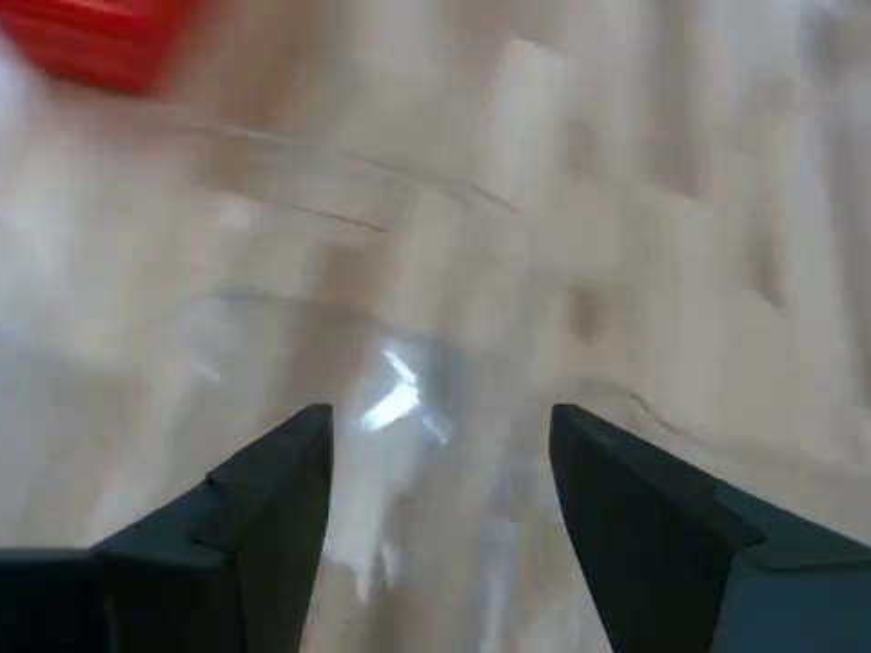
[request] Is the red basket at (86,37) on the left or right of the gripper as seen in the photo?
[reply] left
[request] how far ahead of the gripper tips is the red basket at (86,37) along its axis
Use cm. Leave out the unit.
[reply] 25.5
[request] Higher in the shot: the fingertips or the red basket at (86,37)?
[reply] the red basket at (86,37)
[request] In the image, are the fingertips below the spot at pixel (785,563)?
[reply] no
